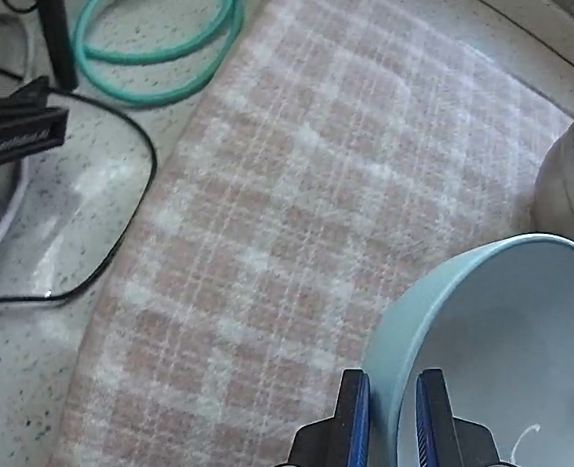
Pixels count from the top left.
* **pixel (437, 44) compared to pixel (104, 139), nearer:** pixel (104, 139)
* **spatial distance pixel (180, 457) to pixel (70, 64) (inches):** 8.8
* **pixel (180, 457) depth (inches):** 7.6
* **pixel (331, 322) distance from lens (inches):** 9.3
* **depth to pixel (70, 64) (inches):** 10.1
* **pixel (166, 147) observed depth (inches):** 10.8
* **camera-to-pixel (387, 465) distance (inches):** 4.3
